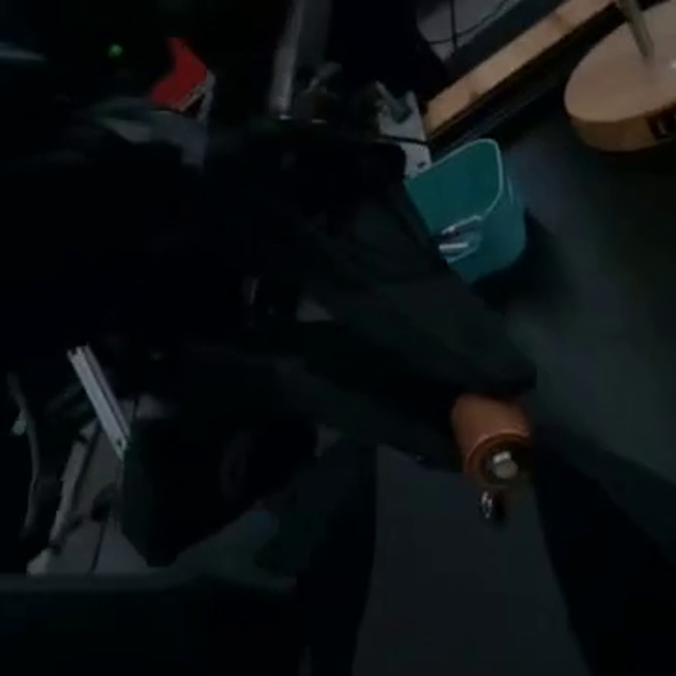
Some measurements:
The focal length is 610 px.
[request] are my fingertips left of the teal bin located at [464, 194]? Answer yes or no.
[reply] Yes
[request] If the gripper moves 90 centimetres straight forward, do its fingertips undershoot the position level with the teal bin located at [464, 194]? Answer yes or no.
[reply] No
